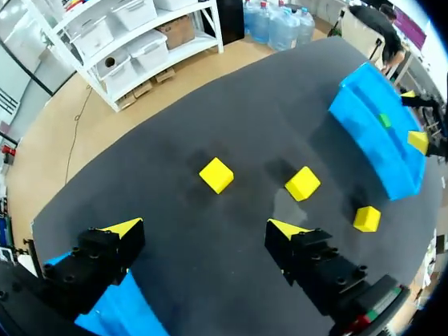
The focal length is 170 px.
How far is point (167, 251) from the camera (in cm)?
20.5
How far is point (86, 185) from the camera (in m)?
0.262
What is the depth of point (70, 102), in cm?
154.7
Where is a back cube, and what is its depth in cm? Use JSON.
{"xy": [216, 176], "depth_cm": 20.2}
